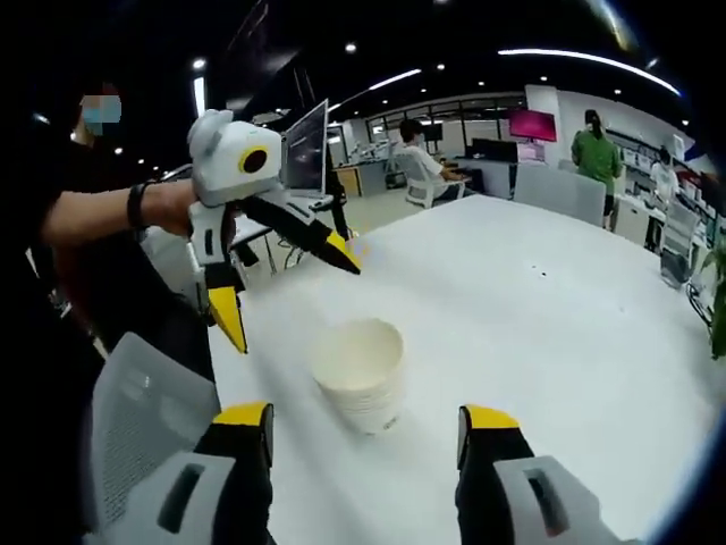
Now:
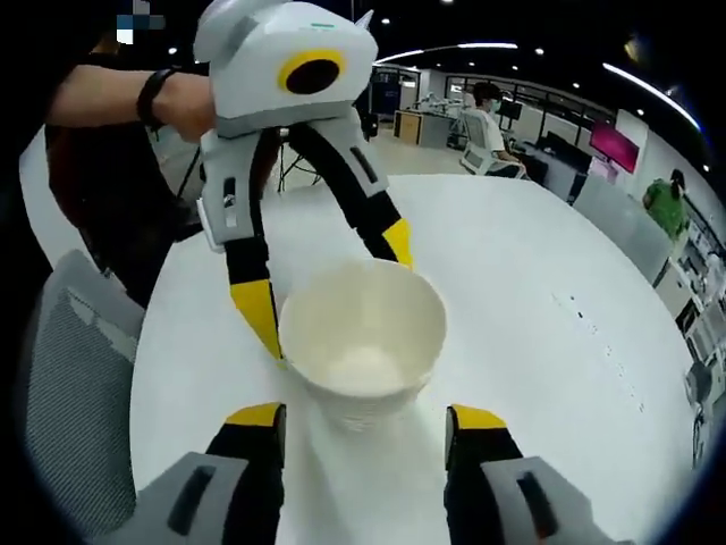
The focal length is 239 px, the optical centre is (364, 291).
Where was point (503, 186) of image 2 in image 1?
[454, 209]
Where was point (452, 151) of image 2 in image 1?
[394, 191]
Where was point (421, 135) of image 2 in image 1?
[361, 186]
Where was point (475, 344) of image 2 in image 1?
[481, 315]
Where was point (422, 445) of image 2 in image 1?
[482, 376]
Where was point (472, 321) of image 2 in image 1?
[473, 304]
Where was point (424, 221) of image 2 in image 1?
[411, 257]
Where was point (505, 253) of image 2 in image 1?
[475, 257]
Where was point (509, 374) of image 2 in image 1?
[511, 322]
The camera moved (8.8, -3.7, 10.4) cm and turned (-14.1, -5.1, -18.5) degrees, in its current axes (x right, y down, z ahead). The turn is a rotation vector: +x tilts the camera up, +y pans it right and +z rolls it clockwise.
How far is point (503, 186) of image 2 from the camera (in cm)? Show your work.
Match in image 1: (454, 209)
Lens distortion: too large to triangulate
Estimated depth: about 59.5 cm
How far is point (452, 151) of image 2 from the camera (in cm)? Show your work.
Match in image 1: (394, 191)
Lens distortion: too large to triangulate
Estimated depth: about 400.5 cm
